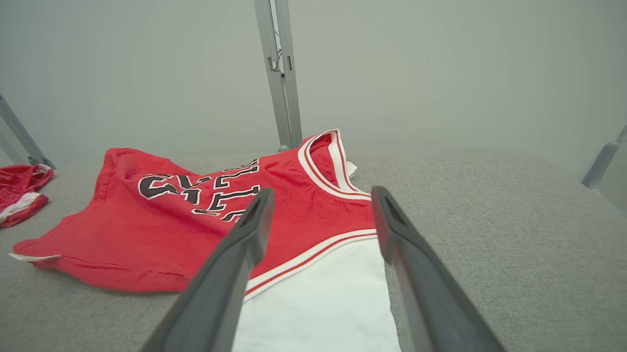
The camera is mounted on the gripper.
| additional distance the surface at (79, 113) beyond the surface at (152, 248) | 52.3cm |
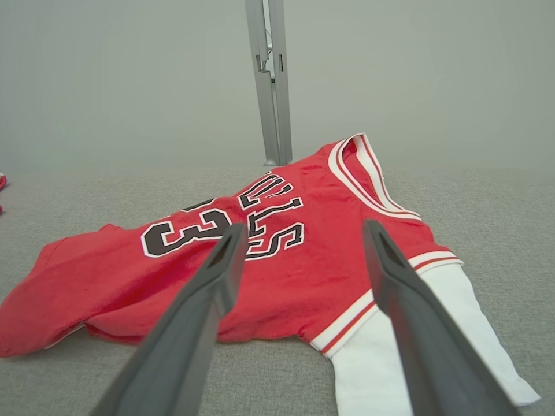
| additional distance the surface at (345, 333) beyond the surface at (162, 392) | 15.6cm |
